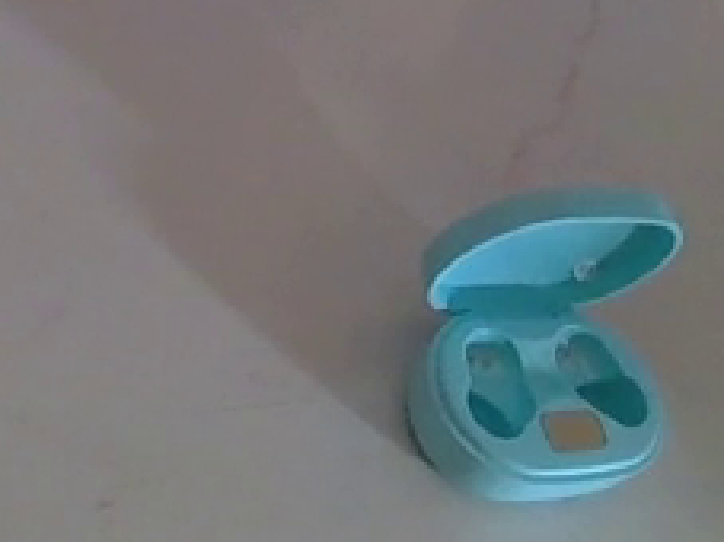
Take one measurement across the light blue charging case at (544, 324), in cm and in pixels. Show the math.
Actual size: about 6.2 cm
Opposite edges: (527, 499), (557, 191)
Apparent size = sqrt((557 - 527)^2 + (499 - 191)^2) = 309 px
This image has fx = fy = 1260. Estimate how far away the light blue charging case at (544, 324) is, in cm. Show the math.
Depth = focal length * actual size / apparent size = 1260 * 6.2 / 309 = 25.3 cm
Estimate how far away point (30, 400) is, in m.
0.236
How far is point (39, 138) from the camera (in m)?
0.276
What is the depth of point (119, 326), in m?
0.254
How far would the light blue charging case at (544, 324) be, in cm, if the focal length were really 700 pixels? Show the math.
Depth = focal length * actual size / apparent size = 700 * 6.2 / 309 = 14.0 cm
